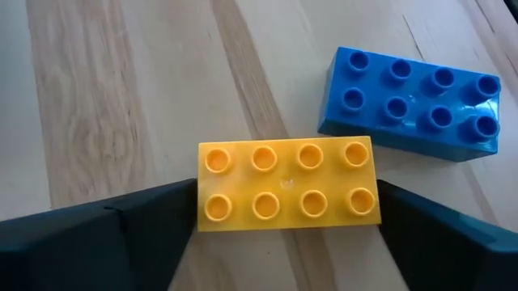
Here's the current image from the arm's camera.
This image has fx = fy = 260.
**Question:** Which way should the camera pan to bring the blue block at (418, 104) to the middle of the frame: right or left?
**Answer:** right

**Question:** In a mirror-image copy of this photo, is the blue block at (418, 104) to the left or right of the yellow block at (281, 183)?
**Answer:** left

